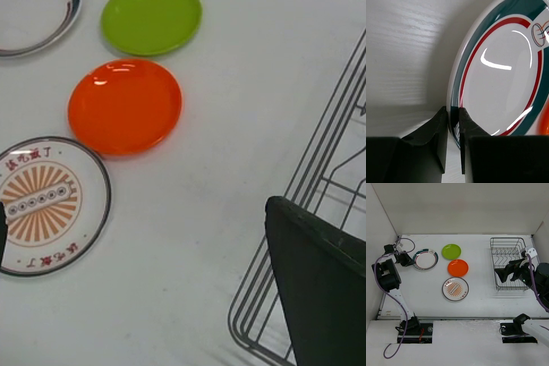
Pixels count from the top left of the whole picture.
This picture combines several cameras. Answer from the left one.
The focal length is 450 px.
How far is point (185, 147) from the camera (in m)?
0.559
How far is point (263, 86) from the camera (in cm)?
58.9
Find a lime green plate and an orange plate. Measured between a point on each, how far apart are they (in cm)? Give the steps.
Lime green plate: at (151, 17), depth ≈ 66.7 cm
Orange plate: at (125, 106), depth ≈ 59.4 cm
Offset across the image ≈ 14.3 cm
Depth offset = 66.7 − 59.4 = 7.3 cm
Distance = √(offset across the image² + depth offset²) = √(14.3² + 7.3²) = 16.1 cm
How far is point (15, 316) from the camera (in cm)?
48.7
